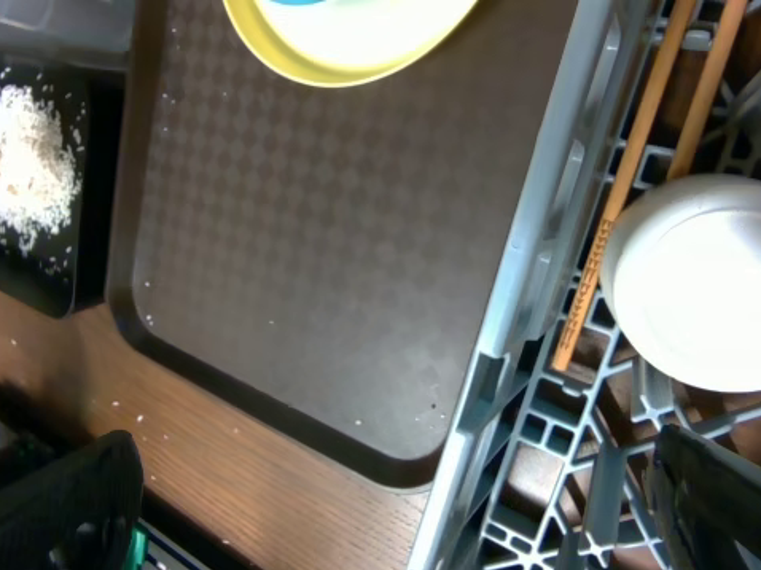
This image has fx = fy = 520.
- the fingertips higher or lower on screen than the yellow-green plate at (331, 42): lower
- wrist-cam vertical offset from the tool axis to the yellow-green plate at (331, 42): up: 75 millimeters
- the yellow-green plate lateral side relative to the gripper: left
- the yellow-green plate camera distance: 291 millimeters
